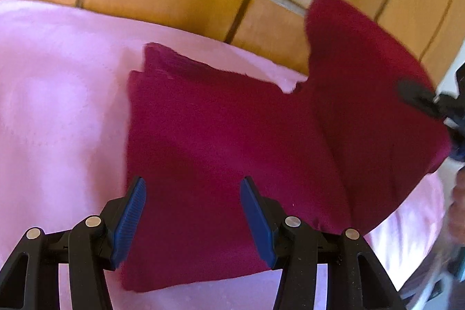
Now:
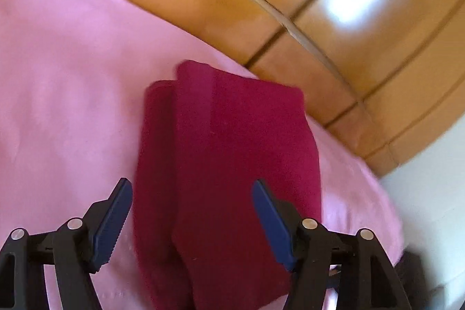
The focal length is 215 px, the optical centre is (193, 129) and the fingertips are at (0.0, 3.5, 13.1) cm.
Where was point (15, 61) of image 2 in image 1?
out of view
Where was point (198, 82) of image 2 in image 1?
[165, 68]
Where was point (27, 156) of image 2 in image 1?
out of view
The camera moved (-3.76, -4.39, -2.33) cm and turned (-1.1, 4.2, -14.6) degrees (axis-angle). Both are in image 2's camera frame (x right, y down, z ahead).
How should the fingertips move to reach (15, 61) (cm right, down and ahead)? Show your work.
Match in image 1: out of view, so can't triangulate
Depth: about 16.9 cm
Right of the camera: about -19.9 cm
Down from the camera: about -7.6 cm
Offset = (right, down, depth) - fingertips = (-19.9, -7.6, 16.9) - (0.0, 3.5, 13.1) = (-19.9, -11.1, 3.8) cm
Is that point where the fingertips would close? no
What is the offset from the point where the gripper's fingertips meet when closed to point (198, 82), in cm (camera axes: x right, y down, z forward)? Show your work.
Match in image 1: (165, 68)
Lens distortion: too large to triangulate
Depth: about 26.0 cm
Right of the camera = (x - centre x) * depth / focal length = (198 - 193) * 26.0 / 215 = 0.6 cm
Down from the camera = (y - centre y) * depth / focal length = (82 - 129) * 26.0 / 215 = -5.7 cm
Offset = (right, down, depth) - fingertips = (0.6, -5.7, 26.0) - (0.0, 3.5, 13.1) = (0.6, -9.2, 12.9) cm
Is that point where the fingertips would close? no
